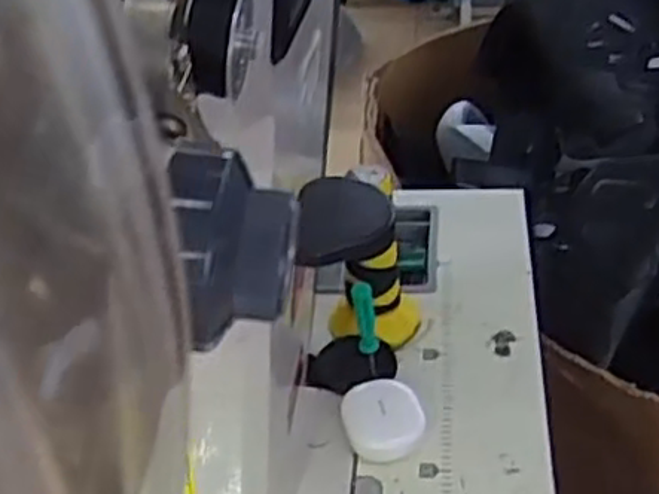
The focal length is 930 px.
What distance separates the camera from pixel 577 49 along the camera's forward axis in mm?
950

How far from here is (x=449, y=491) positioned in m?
0.523

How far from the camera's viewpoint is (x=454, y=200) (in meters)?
0.762

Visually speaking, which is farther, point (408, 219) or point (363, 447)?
point (408, 219)

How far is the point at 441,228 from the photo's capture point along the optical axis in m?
0.728

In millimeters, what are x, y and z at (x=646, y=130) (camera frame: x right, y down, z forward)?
(312, -115, 910)

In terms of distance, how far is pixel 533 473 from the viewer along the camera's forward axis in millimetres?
528

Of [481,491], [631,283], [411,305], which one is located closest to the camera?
[481,491]

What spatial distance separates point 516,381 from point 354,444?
117 millimetres

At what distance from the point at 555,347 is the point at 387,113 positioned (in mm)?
492

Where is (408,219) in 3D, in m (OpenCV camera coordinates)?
(0.064, -0.022, 0.747)

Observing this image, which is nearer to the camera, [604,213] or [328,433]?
[328,433]

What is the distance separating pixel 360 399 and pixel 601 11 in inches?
21.49

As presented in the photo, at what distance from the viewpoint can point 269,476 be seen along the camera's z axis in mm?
536

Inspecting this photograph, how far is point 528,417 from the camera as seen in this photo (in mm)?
563

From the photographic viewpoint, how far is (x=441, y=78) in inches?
42.85

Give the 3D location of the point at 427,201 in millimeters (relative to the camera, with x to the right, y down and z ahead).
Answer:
(81, -37, 760)

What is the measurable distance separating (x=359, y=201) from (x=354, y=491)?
0.203 meters

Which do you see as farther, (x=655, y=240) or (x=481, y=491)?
(x=655, y=240)

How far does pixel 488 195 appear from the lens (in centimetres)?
76.7

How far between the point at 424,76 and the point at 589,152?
0.823 ft

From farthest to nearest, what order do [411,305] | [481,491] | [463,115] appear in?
[463,115] > [411,305] > [481,491]
